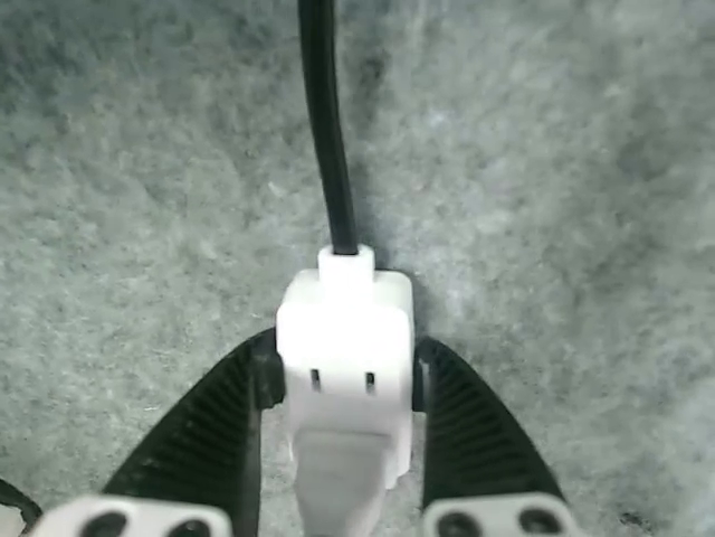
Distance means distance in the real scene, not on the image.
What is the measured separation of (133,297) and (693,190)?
14.1 cm

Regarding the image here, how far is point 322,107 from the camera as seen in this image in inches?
3.63

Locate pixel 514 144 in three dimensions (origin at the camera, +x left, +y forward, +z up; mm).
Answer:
(-36, 112, 27)

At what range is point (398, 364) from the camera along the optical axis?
117mm

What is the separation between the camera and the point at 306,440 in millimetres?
127

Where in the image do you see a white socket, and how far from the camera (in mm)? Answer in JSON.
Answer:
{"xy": [343, 337], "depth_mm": 116}

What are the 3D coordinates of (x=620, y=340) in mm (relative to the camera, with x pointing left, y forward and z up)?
(-73, 139, -20)

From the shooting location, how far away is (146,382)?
0.152 meters

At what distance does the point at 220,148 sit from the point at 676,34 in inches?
3.86

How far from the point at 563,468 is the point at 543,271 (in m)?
0.074

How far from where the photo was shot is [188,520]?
73 millimetres

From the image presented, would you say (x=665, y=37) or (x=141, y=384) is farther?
(x=141, y=384)

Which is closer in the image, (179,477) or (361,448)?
(179,477)

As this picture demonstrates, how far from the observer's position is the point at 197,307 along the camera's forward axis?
0.138 meters

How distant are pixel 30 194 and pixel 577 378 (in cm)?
15.2

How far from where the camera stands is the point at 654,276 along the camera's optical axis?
13.0 cm

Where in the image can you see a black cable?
(325, 124)

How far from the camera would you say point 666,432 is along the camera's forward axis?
0.155m
